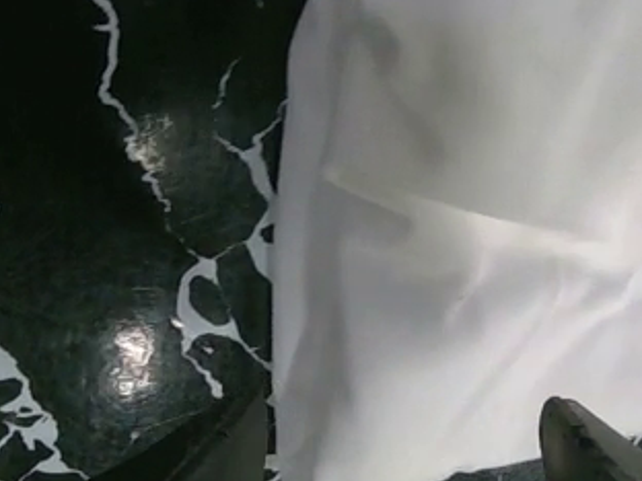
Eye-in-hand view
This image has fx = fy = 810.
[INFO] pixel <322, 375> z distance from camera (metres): 0.16
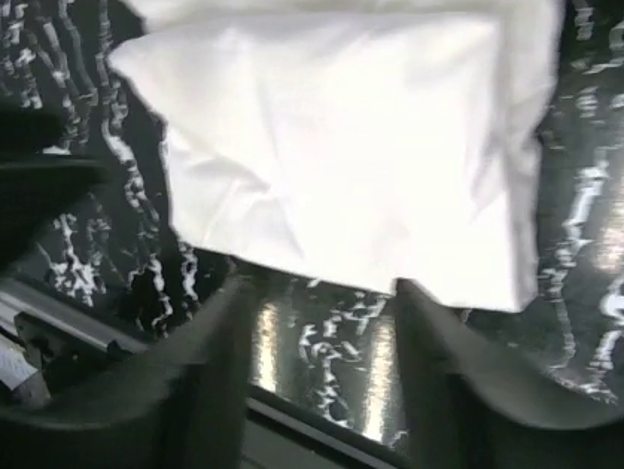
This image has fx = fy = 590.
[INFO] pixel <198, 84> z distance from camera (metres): 0.32
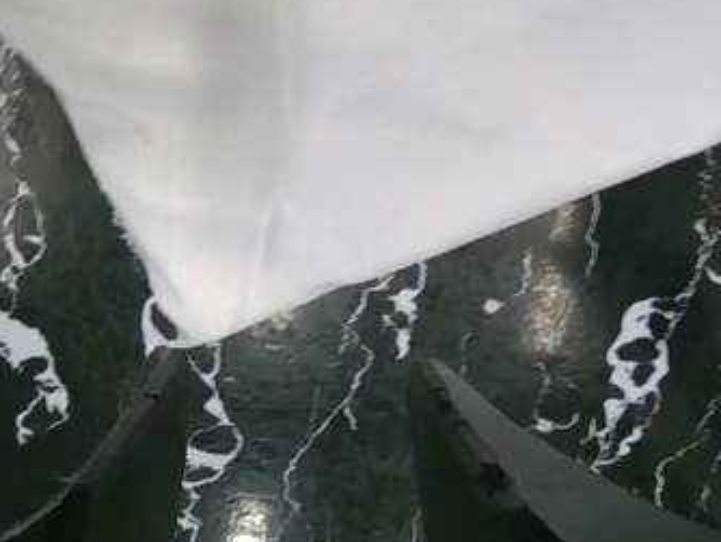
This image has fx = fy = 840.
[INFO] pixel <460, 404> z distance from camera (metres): 0.12
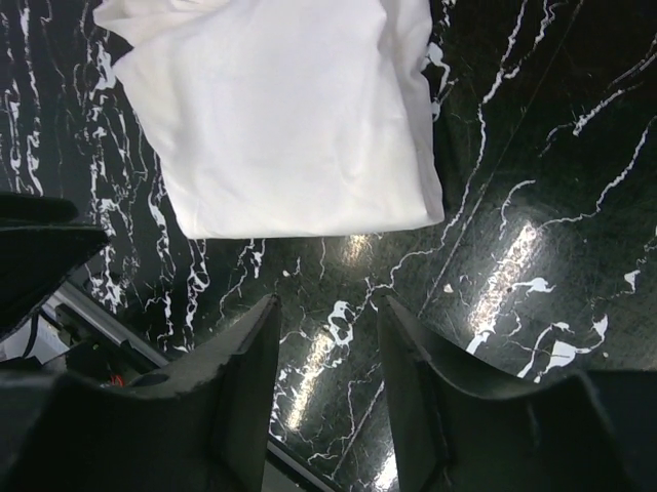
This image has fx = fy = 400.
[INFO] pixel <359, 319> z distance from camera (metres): 0.32
